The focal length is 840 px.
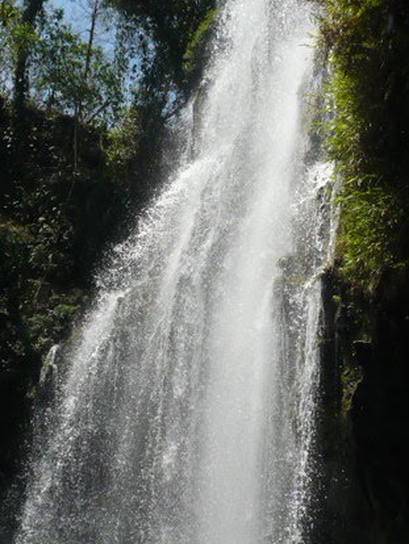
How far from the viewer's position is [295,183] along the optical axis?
570 inches

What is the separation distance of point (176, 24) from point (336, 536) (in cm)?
1974

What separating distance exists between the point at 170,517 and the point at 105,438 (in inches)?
99.0

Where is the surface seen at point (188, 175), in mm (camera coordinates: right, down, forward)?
(-355, -2174, 18800)

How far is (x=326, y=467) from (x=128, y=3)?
66.1 feet

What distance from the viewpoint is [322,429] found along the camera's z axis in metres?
10.2

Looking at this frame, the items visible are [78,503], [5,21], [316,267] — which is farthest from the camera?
[78,503]

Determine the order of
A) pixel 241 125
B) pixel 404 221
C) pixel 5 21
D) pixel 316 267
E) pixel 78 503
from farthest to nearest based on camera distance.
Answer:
1. pixel 241 125
2. pixel 78 503
3. pixel 316 267
4. pixel 404 221
5. pixel 5 21

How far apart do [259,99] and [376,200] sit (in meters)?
9.22

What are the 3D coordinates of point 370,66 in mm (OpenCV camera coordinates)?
(1835, -2281, 9323)

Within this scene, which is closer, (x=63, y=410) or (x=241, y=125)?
(x=63, y=410)

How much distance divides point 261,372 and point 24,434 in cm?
613

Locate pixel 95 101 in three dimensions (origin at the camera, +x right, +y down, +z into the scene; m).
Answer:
(-3.31, -5.16, 25.23)

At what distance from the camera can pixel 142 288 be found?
15661mm

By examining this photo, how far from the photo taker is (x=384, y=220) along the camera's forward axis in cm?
913

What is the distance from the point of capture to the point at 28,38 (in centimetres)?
2336

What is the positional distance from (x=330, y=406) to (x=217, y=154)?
9.23 meters

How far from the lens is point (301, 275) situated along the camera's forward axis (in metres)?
11.9

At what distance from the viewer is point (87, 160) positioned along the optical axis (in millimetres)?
23271

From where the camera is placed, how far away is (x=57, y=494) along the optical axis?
14416 millimetres

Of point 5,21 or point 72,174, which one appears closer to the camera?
point 5,21

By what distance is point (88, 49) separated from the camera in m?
22.8

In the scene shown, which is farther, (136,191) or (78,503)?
(136,191)
